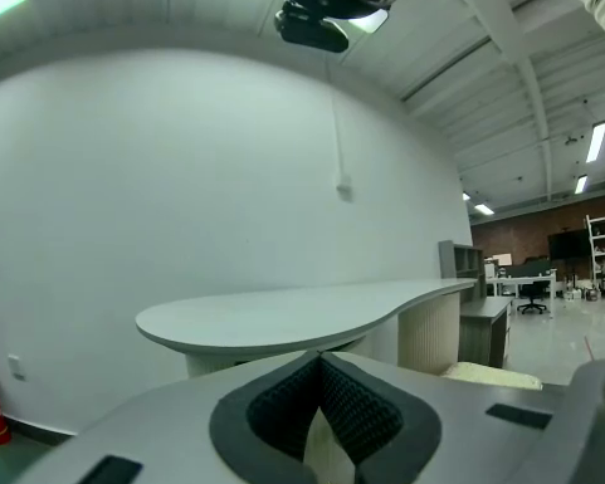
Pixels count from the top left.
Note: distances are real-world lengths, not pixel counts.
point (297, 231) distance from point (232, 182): 14 in
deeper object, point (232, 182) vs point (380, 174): Point (380, 174)
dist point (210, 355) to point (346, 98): 67 in
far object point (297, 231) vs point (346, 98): Point (346, 98)
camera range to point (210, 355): 6 in
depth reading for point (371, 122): 53 in
